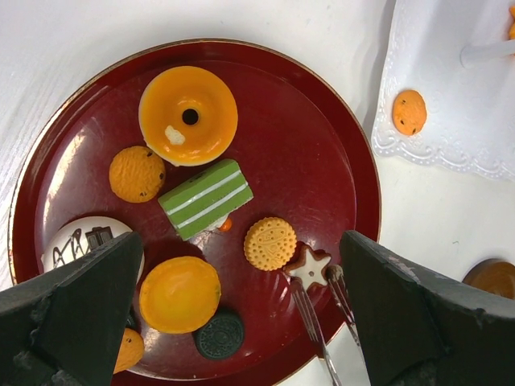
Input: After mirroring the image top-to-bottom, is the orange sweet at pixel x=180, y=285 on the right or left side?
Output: left
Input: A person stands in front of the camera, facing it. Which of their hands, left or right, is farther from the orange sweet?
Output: left
